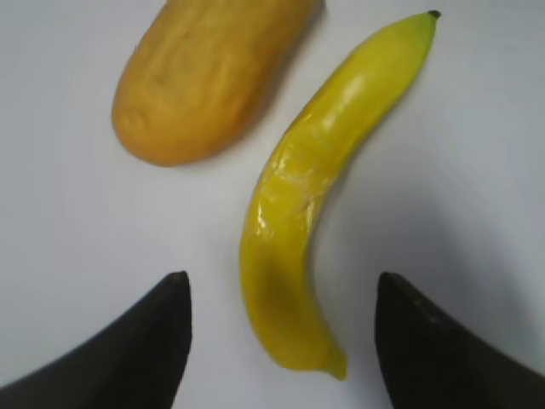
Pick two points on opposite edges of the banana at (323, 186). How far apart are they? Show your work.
Real span ≈ 14.9 cm
Endpoints: (278, 364), (361, 43)
Span in pixels = √((361 - 278)² + (364 - 43)²) = 332 px
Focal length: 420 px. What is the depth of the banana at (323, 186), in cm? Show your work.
Distance = focal length · real span / span in pixels = 420 · 14.9 / 332 = 18.8 cm
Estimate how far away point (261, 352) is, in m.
0.210
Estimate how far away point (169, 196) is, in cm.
20.6
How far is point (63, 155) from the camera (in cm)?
21.0
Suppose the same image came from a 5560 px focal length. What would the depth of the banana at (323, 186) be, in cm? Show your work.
Distance = focal length · real span / span in pixels = 5560 · 14.9 / 332 = 249.5 cm
